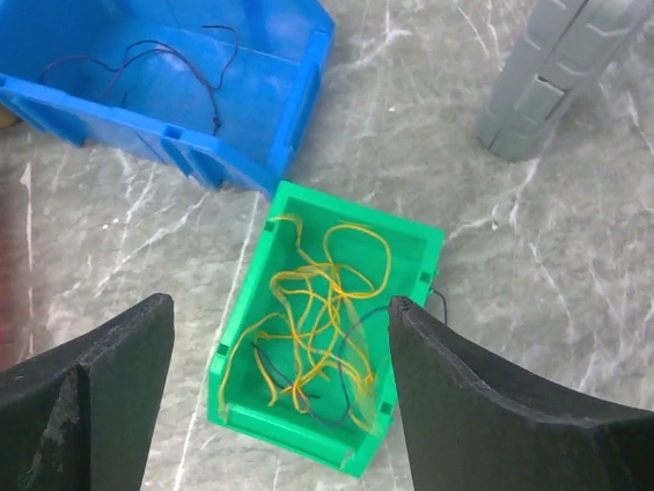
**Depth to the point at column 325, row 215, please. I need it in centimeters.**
I'd estimate 36.8 centimeters.

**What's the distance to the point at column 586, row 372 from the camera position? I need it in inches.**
Depth: 16.0 inches.

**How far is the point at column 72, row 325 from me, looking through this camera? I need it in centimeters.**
41.2 centimeters, roughly.

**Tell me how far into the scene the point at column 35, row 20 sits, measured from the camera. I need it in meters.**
Depth: 0.381 meters.

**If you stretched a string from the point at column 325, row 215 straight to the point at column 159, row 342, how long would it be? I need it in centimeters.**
roughly 24.5 centimeters

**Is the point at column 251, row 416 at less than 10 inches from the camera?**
no

